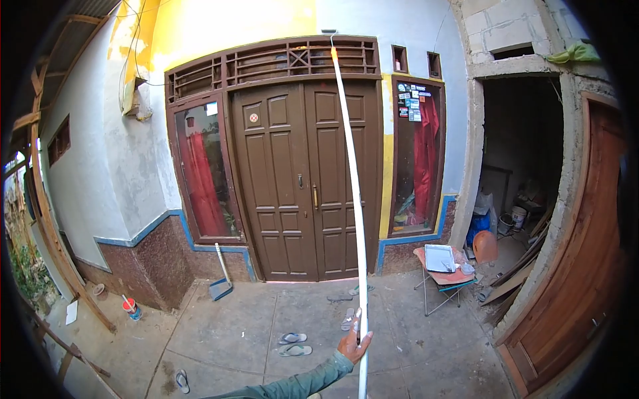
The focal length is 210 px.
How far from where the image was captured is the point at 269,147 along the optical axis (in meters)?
1.604

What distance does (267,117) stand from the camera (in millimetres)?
1502

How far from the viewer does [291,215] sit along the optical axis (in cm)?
182.9

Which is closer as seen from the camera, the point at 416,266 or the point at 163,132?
the point at 163,132

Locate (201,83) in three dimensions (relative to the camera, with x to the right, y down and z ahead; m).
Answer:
(-0.991, -0.999, 1.324)

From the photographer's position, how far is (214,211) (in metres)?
1.870

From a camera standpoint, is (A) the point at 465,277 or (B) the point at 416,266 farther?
(B) the point at 416,266

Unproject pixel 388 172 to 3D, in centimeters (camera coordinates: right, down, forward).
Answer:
(56.9, -23.6, 161.1)

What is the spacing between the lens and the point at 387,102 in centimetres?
138.6

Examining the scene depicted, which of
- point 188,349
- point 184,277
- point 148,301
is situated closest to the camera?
point 188,349

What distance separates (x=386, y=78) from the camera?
1313mm

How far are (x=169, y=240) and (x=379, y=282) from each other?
7.188ft

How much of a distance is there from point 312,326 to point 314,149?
1460mm

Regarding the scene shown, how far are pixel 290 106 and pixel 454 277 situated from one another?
1.855 m

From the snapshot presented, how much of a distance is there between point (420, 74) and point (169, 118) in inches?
86.32

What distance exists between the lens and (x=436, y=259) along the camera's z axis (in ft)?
4.990

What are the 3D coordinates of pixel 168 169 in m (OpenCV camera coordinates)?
(-1.396, -0.302, 1.518)

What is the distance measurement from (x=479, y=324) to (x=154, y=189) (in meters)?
3.175

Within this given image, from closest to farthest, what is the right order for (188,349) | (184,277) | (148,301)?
(188,349) < (148,301) < (184,277)

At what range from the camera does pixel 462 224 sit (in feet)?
5.484

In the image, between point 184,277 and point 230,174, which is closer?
point 230,174

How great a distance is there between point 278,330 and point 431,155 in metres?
2.021

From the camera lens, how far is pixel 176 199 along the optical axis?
5.389ft
